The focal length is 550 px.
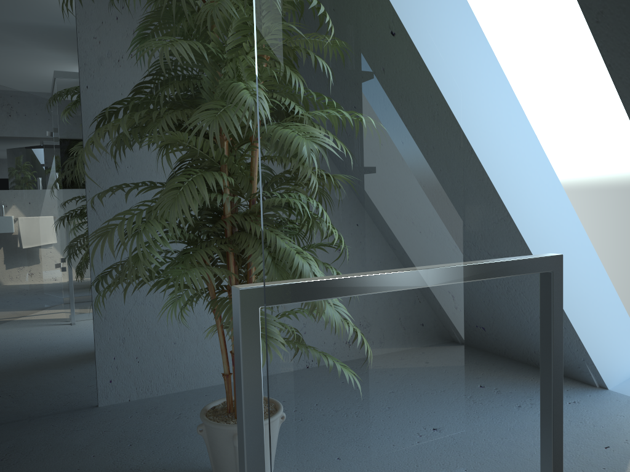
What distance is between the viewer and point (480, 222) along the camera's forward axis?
776 millimetres

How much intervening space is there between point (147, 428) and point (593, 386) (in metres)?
1.99

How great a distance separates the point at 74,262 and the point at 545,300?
90.9 inches

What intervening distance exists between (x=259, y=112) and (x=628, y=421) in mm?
840

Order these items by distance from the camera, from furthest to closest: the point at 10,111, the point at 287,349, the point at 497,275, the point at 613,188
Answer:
the point at 10,111 > the point at 613,188 > the point at 497,275 > the point at 287,349

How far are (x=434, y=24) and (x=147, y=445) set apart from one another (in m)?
2.05

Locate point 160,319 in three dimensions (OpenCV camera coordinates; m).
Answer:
(-0.79, 0.42, 2.78)

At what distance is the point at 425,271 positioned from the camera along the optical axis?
0.73m

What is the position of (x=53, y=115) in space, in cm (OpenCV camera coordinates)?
(-121, -56, 253)

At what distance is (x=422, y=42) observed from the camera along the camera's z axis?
72 centimetres

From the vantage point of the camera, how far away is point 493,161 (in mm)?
783

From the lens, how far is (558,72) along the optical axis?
84cm

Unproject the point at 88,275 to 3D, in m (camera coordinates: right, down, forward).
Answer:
(-1.09, 0.19, 2.63)

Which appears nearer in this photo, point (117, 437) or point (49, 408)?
point (117, 437)

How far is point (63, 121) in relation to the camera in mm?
2548

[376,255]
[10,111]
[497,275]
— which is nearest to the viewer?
[376,255]

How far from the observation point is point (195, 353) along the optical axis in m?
2.87

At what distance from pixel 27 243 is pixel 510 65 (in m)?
2.36

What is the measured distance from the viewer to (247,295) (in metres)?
0.73

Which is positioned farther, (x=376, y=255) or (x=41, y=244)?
(x=41, y=244)

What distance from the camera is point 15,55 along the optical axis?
245 centimetres

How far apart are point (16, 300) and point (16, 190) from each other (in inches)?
19.8
